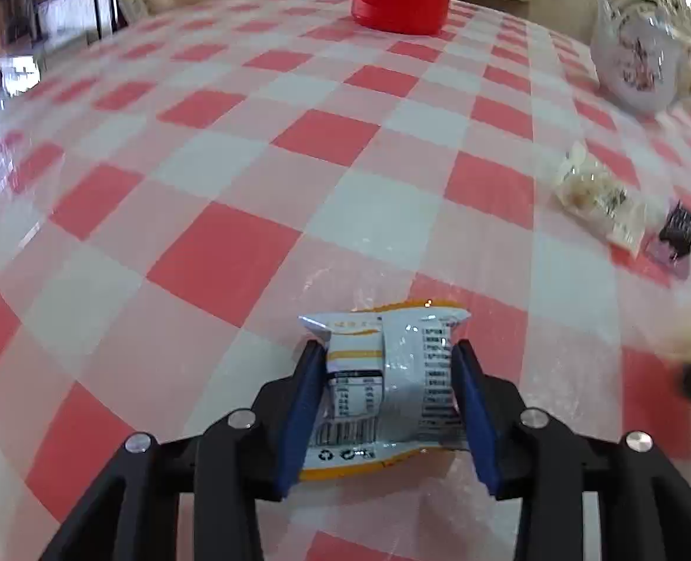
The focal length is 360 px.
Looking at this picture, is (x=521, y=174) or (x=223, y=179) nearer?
(x=223, y=179)

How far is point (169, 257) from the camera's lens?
16.0cm

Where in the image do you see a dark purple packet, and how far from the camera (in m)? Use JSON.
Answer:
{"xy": [677, 237], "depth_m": 0.169}

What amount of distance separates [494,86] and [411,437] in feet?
1.138

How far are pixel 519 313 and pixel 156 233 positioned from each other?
7.16 inches

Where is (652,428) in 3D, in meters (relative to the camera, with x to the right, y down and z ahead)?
(0.139, 0.073, 0.113)

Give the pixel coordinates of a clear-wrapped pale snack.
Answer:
(597, 199)

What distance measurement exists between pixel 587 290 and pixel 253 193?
0.613 ft

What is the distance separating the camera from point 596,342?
0.142 metres

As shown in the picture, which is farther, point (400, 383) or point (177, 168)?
point (177, 168)

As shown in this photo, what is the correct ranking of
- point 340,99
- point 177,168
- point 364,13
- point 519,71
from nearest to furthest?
point 177,168 → point 340,99 → point 519,71 → point 364,13

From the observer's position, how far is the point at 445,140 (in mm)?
233

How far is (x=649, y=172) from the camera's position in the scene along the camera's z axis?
9.80 inches

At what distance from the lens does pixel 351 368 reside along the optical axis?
0.102 meters

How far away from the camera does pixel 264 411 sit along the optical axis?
88mm

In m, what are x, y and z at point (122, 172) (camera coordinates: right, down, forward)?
(-0.149, -0.067, 0.197)

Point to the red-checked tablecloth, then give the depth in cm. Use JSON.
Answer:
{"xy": [215, 204], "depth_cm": 18.2}

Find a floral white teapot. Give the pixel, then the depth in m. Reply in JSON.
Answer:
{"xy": [638, 52], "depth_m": 0.276}

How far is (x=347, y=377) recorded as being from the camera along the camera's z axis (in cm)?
10.1

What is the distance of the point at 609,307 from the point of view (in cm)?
15.4
